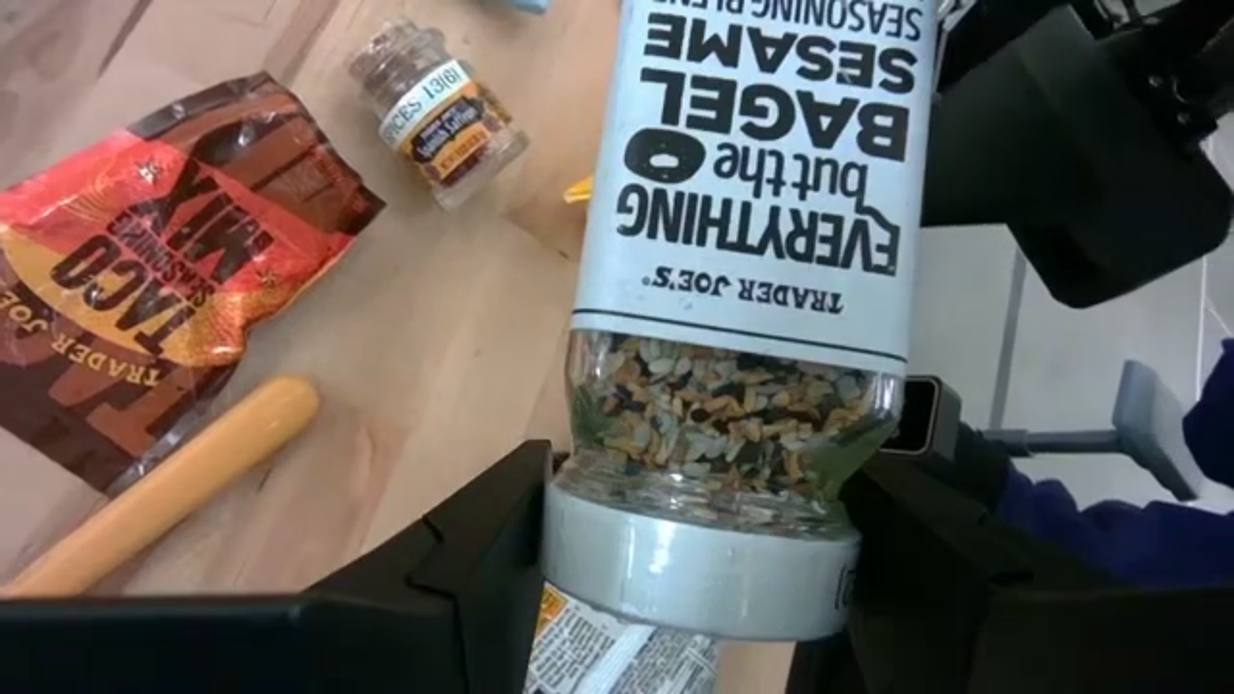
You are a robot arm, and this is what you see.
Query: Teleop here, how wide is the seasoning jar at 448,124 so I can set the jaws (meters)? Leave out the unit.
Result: 0.037
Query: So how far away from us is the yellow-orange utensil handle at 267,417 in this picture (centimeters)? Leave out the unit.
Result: 20.1
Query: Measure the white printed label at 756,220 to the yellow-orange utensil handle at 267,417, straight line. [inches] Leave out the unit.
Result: 7.3
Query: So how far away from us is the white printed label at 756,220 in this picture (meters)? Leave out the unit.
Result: 0.075
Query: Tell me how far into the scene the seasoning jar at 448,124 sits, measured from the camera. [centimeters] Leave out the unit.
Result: 21.0
